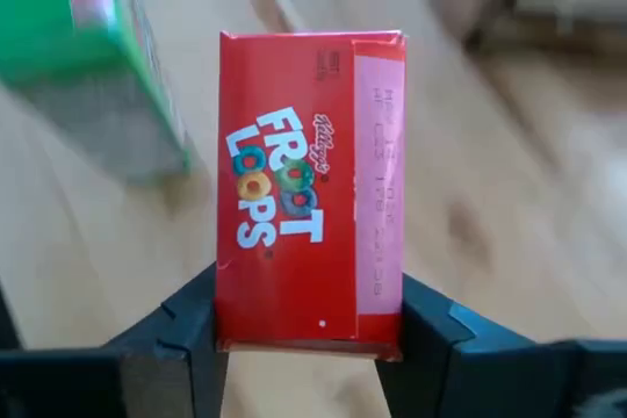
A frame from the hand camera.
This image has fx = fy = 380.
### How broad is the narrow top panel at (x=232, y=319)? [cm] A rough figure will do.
It measures about 4 cm.

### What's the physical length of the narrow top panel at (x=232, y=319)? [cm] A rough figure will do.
close to 6 cm

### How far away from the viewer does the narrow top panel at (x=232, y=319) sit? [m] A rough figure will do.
0.07 m or so.

